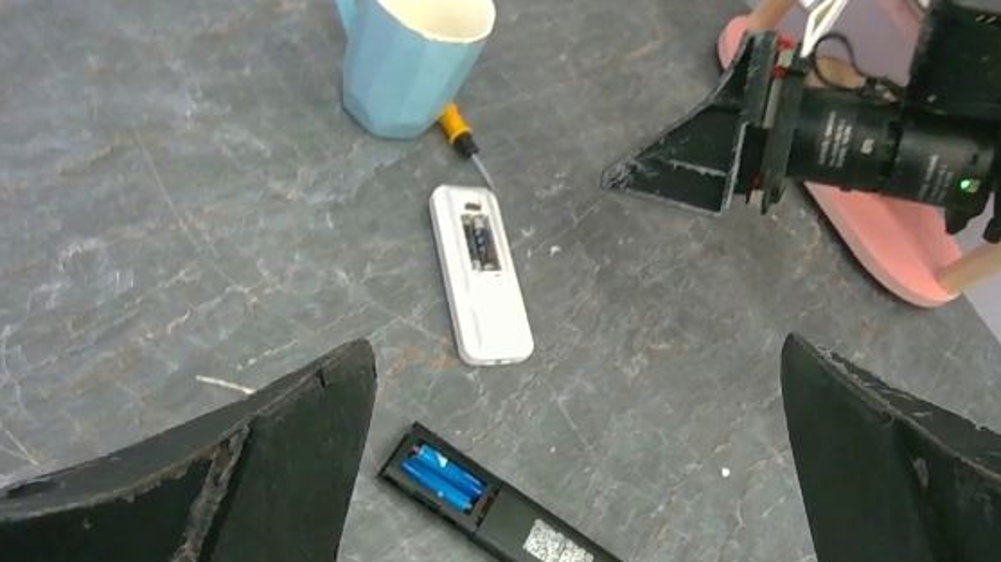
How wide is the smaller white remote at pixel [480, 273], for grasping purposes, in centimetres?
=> 5.0 cm
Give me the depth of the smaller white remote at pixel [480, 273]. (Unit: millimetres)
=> 464 mm
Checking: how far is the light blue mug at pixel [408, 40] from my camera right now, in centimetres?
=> 42.4 cm
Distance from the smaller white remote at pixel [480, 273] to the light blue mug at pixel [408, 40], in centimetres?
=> 15.2 cm
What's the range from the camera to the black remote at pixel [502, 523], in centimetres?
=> 38.8 cm
